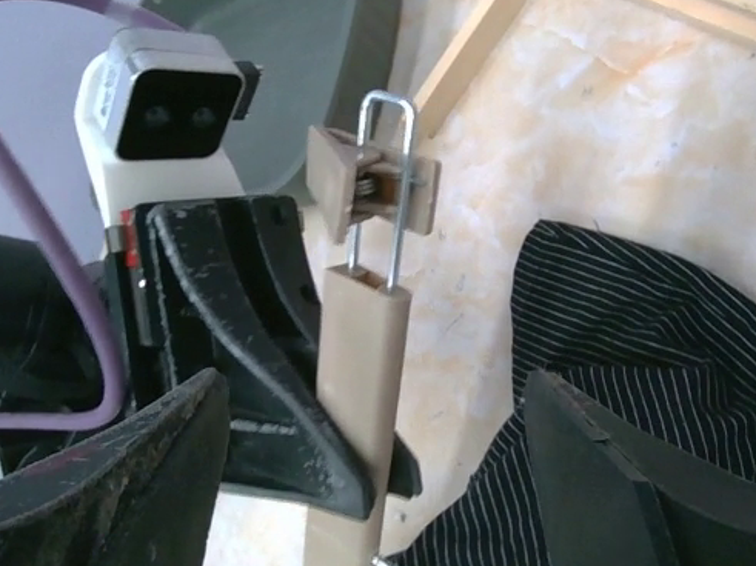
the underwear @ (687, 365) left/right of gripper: Right
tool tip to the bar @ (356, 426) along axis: 17 millimetres
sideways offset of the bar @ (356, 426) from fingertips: 9 millimetres to the left
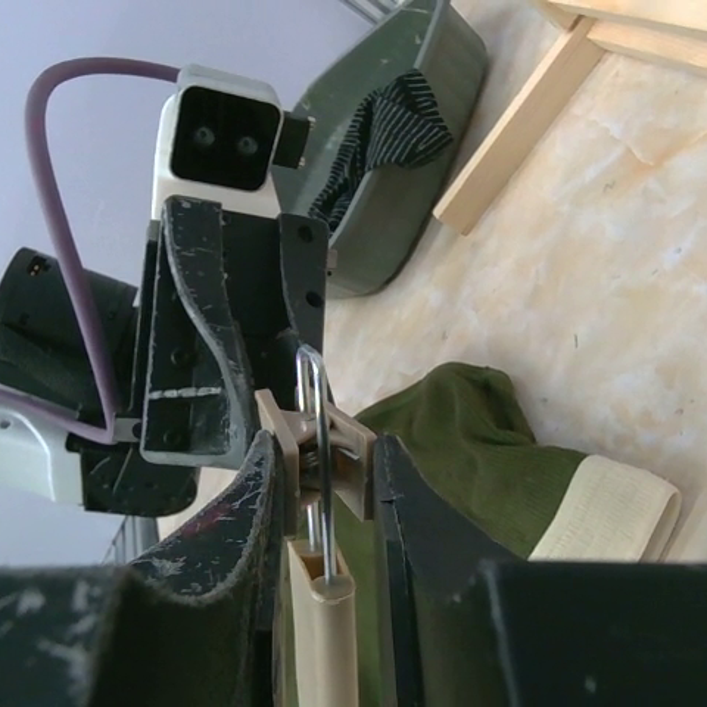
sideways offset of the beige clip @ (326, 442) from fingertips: 4 millimetres to the left
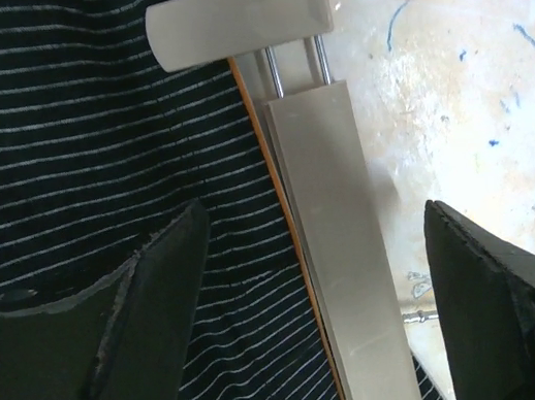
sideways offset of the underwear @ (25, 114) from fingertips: 87 millimetres to the left
